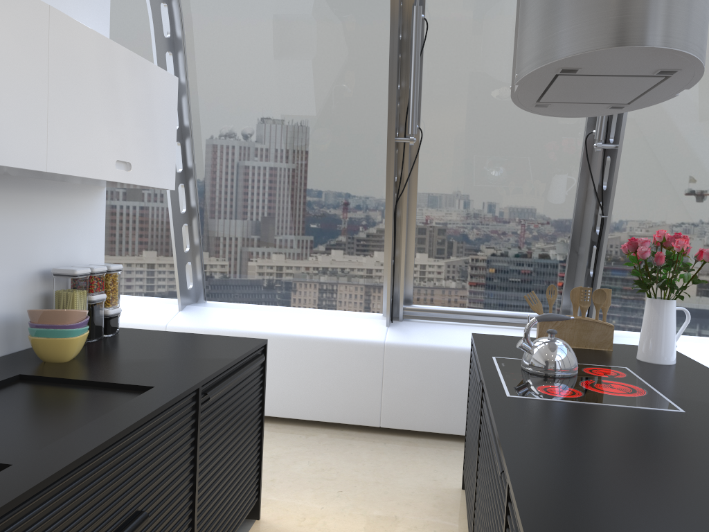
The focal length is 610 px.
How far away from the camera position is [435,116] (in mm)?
4051

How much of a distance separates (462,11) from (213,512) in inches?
124

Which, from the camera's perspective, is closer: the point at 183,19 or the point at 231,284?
the point at 183,19

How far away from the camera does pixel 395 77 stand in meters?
3.71

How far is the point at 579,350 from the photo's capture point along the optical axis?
2.95 metres

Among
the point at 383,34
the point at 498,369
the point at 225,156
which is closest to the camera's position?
the point at 498,369

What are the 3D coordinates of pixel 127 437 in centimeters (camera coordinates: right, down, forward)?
(-59, 45, 160)

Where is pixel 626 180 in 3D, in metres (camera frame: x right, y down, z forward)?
(1.77, -0.56, 4.00)

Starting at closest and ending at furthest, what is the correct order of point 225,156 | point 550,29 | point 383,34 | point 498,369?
point 550,29 < point 498,369 < point 383,34 < point 225,156

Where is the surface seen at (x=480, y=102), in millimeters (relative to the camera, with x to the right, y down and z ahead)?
(813, -1059, 3973)

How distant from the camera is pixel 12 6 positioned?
174 centimetres

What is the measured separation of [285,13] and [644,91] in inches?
98.5

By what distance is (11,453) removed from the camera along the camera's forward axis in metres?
1.38

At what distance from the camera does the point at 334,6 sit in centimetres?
390

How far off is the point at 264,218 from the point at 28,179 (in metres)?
2.21

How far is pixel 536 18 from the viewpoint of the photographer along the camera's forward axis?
202 cm

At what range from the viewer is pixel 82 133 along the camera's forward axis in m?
2.11

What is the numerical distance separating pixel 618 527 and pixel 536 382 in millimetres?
1104

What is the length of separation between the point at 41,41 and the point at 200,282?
297cm

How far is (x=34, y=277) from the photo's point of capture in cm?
243

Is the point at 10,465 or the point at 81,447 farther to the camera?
the point at 81,447

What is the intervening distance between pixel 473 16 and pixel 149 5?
6.55 ft
